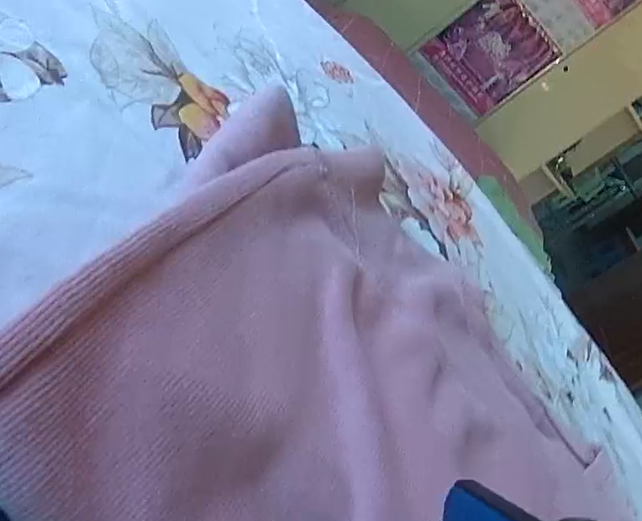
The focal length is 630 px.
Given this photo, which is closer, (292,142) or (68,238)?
(68,238)

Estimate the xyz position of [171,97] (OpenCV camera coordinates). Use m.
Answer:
(-0.065, -0.075, 0.271)

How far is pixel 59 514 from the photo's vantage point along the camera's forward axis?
0.11 m

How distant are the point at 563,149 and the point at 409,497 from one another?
8.872 feet

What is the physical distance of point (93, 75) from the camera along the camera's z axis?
0.24m

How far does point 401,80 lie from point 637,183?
3803 millimetres

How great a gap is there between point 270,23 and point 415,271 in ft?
0.68

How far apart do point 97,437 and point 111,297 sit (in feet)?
0.12

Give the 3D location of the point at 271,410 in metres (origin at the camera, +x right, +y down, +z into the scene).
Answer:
(-0.015, 0.045, 0.182)

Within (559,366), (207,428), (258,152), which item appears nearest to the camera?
(207,428)

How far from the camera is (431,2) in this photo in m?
2.34

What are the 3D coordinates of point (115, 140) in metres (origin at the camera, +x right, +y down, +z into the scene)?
(-0.076, -0.047, 0.225)

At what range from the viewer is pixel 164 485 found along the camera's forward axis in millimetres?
137

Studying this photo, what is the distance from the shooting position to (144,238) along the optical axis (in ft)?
0.56

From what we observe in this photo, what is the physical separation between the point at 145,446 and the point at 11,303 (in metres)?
0.06

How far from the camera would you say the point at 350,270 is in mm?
266

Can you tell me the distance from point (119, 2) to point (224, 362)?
20.7 centimetres

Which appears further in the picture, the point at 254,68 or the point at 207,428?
the point at 254,68

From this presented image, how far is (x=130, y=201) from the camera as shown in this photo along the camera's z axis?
212 mm

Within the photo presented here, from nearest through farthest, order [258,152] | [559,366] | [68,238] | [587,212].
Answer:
[68,238], [258,152], [559,366], [587,212]

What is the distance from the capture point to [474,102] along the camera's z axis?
2550 millimetres

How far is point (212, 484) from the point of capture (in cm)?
15.1

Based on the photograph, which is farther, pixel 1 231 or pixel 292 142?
pixel 292 142
